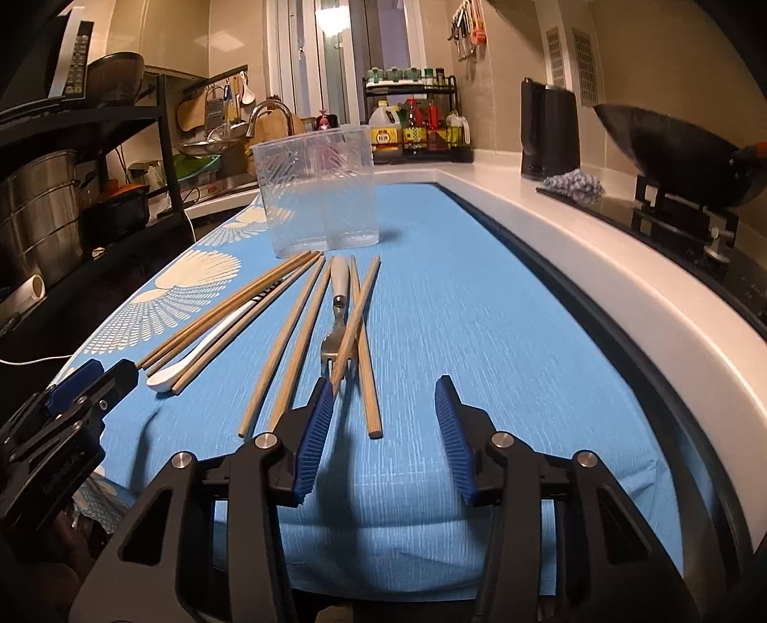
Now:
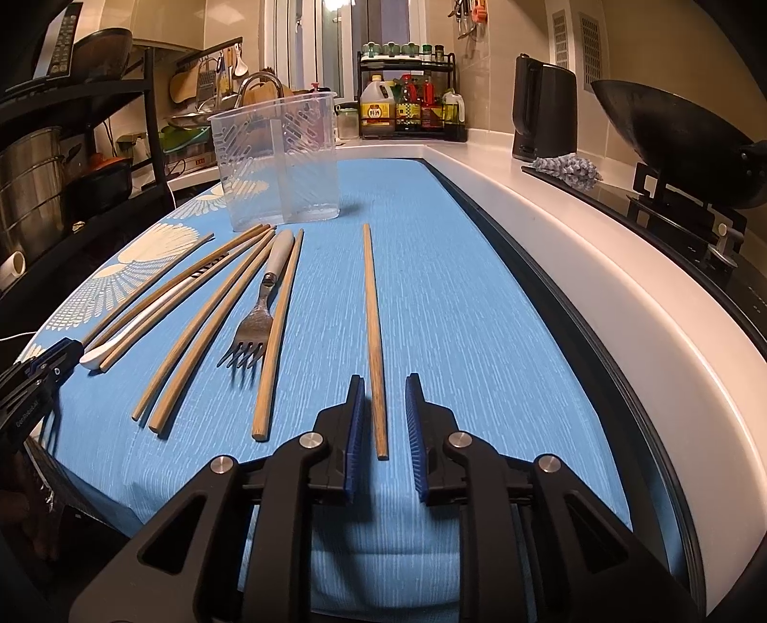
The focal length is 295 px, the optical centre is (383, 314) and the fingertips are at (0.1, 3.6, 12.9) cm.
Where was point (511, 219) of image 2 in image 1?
[536, 237]
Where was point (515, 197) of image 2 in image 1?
[539, 220]
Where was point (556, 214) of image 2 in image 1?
[573, 231]
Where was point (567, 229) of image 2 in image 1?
[586, 244]
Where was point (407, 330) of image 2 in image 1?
[479, 339]
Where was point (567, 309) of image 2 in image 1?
[593, 312]
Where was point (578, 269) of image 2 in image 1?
[600, 278]
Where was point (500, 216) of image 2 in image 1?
[524, 235]
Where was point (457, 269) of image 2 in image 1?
[501, 286]
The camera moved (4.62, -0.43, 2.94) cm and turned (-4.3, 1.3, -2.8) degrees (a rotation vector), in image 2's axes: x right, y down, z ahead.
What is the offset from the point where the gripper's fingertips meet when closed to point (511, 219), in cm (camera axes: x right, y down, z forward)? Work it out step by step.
In image 1: (536, 237)
Lens distortion: too large to triangulate
Estimated depth ≈ 23.6 cm
Right of the camera ≈ 11.4 cm
Down from the camera ≈ -8.5 cm
Offset = (right, down, depth) - fingertips = (11.4, -8.5, 23.6) - (0.1, 3.6, 12.9) = (11.3, -12.1, 10.7) cm
Between the fingers? no
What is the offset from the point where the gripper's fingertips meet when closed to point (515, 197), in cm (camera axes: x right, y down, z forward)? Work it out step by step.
In image 1: (539, 220)
Lens distortion: too large to triangulate
Estimated depth ≈ 22.4 cm
Right of the camera ≈ 11.5 cm
Down from the camera ≈ -10.1 cm
Offset = (right, down, depth) - fingertips = (11.5, -10.1, 22.4) - (0.1, 3.6, 12.9) = (11.4, -13.7, 9.5) cm
Between the fingers? no
